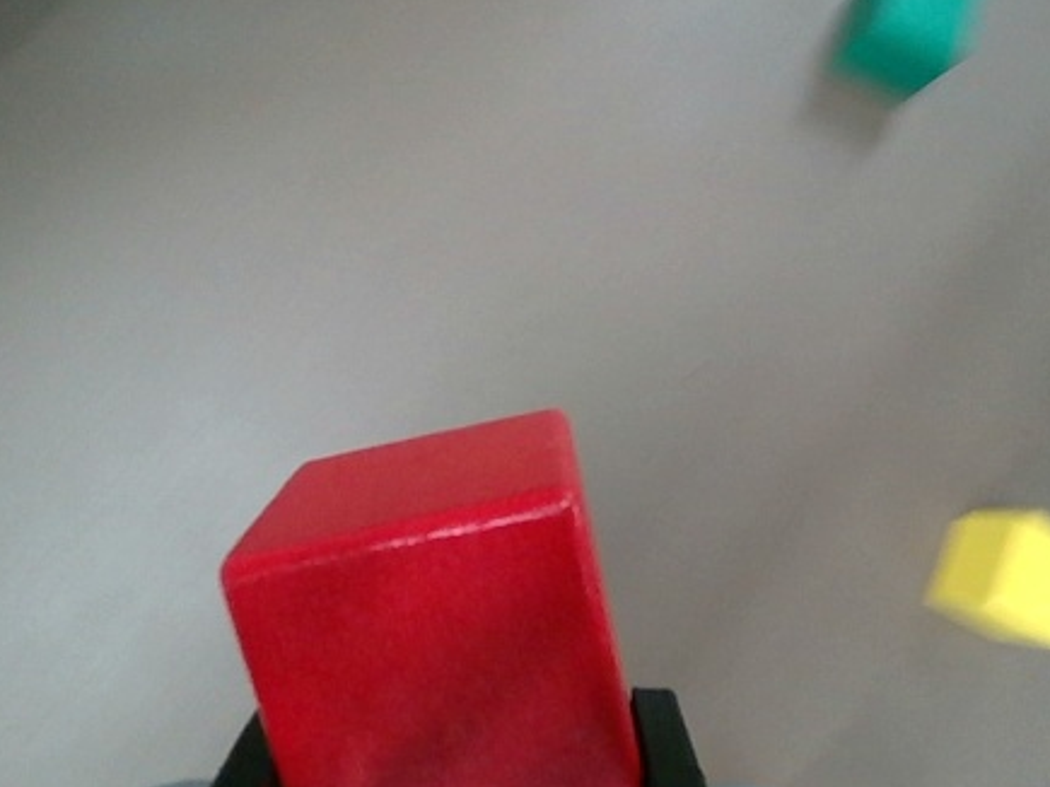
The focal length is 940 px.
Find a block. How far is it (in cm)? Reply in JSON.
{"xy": [413, 595], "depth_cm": 12.0}
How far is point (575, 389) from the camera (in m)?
0.454
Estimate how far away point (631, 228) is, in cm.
47.5
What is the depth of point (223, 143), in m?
0.429
